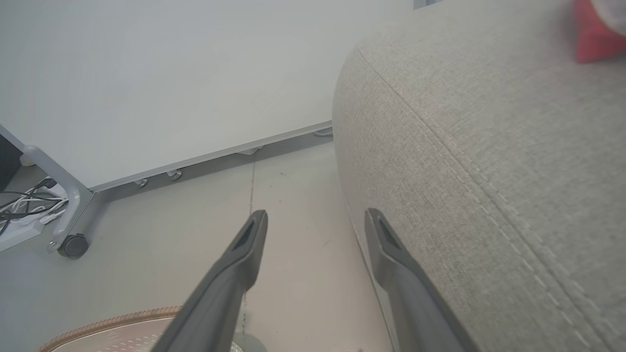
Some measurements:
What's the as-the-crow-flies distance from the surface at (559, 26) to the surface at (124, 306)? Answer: Taking depth into account, the surface at (559, 26) and the surface at (124, 306) are 68.0 cm apart.
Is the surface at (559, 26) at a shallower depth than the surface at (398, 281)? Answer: no
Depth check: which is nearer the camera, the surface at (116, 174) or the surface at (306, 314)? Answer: The surface at (116, 174) and the surface at (306, 314) differ in depth, and the closer of them is the surface at (306, 314).
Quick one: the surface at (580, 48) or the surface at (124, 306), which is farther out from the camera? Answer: Ranking the surface at (124, 306) and the surface at (580, 48) by depth, the farther comes out as the surface at (124, 306).
